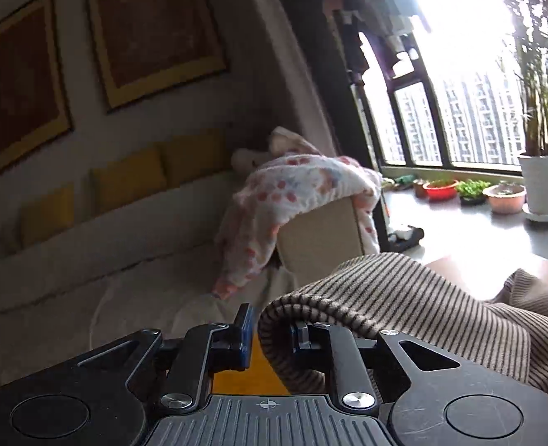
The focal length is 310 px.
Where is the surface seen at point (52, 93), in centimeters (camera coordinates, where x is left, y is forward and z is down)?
(125.1, 131.1, -75.7)

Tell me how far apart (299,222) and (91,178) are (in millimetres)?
1247

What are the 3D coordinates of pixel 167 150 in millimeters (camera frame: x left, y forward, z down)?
(526, 1442, -363)

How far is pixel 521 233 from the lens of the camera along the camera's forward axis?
55.15 inches

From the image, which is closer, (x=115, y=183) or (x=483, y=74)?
(x=115, y=183)

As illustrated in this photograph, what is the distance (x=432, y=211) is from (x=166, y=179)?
197.2 centimetres

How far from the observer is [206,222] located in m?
1.380

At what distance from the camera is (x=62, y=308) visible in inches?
37.67

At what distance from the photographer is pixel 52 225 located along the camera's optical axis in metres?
1.335

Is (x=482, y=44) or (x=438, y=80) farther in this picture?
(x=438, y=80)

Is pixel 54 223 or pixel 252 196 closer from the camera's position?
pixel 252 196

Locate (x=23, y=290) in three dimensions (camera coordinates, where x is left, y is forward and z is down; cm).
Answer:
(136.5, 124.6, 35.1)

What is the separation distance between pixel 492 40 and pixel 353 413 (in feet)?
8.226

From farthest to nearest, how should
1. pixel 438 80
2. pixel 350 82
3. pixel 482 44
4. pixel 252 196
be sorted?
1. pixel 438 80
2. pixel 482 44
3. pixel 350 82
4. pixel 252 196

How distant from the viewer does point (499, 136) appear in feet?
6.381

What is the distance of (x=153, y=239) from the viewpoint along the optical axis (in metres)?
1.357

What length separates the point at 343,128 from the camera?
1.253m

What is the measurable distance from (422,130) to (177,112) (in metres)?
2.546

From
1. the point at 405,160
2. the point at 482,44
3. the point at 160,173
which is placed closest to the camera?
the point at 160,173

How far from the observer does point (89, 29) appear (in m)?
1.285

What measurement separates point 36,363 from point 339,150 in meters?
1.359

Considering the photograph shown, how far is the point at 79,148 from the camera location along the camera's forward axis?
4.611 feet

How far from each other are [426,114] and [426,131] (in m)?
0.196
